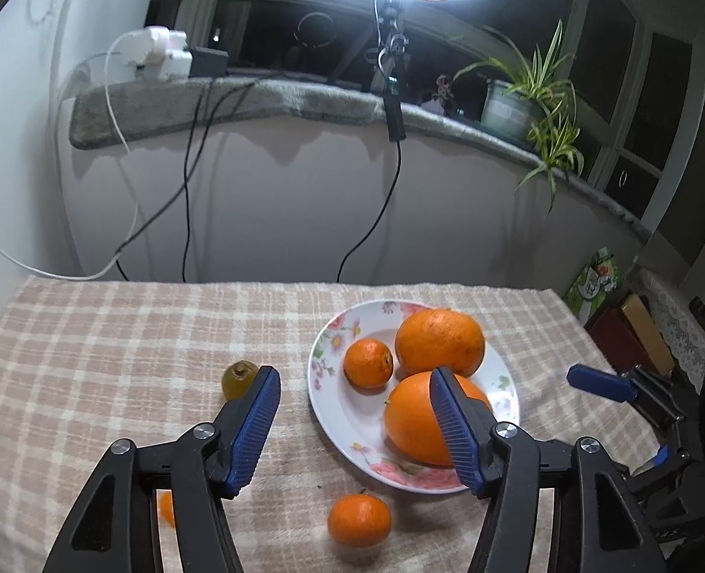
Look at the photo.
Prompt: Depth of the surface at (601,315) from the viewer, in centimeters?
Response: Close to 65.0 centimeters.

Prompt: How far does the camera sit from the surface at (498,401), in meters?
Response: About 0.224 meters.

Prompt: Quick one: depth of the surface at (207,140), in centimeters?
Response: That's 32.1 centimeters.

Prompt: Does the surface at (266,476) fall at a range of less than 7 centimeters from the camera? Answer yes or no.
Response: No.

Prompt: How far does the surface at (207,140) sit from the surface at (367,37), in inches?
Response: Roughly 11.3 inches.

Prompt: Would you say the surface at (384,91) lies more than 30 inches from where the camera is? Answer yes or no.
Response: No.

